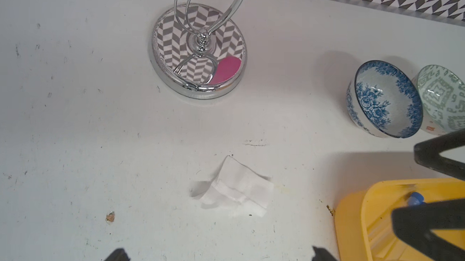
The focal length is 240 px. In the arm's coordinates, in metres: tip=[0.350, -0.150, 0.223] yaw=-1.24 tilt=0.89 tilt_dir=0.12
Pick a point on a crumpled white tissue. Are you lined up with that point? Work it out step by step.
Crumpled white tissue: pixel (239, 189)
Where the gripper would land, going straight down: (160, 231)
Offset right in the image: about 0.101 m
Offset up in the image: about 0.048 m
Image right, in the arm's axes = (cos(yaw), sin(yaw)) = (cos(-1.24), sin(-1.24)) = (0.325, -0.946)
Image up, in the arm's axes = (-sin(yaw), cos(yaw)) = (0.946, 0.325)
Move = offset right * image right + offset up * image up = 0.101 * (0.325, -0.946) + 0.048 * (0.946, 0.325) = (0.078, -0.080) m
Target = tip + move = (0.350, -0.150) + (0.078, -0.080) = (0.428, -0.230) m
Length of the move = sqrt(0.078^2 + (-0.080)^2) = 0.112 m
Lined up (within 0.02 m)? 0.112 >= 0.02, so no
